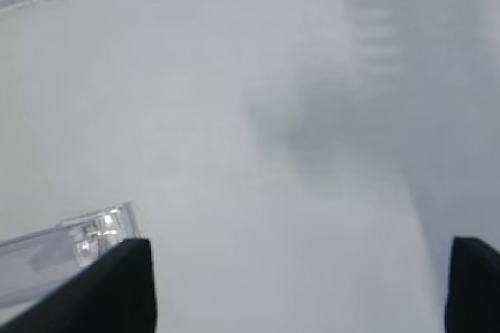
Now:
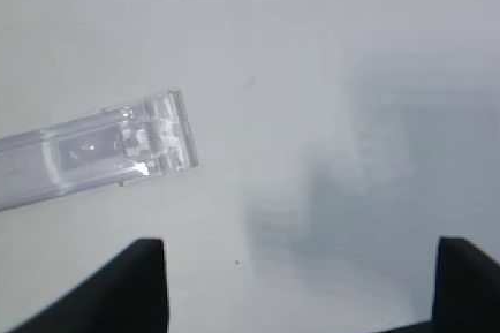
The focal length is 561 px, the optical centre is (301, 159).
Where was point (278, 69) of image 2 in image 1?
out of view
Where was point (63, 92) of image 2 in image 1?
out of view
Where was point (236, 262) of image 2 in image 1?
out of view
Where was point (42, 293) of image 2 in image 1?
out of view
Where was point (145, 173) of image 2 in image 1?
out of view
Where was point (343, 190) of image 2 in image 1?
out of view
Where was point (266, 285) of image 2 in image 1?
out of view
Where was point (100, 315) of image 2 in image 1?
on the gripper
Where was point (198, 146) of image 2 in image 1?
out of view
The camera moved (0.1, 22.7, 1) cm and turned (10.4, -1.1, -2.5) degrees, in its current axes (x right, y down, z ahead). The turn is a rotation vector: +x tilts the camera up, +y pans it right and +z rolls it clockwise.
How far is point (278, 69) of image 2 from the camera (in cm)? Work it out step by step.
Match in image 1: out of view, so can't triangulate
Depth ≈ 27.5 cm
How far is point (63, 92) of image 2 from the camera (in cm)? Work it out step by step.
Match in image 1: out of view, so can't triangulate
Depth ≈ 27.5 cm
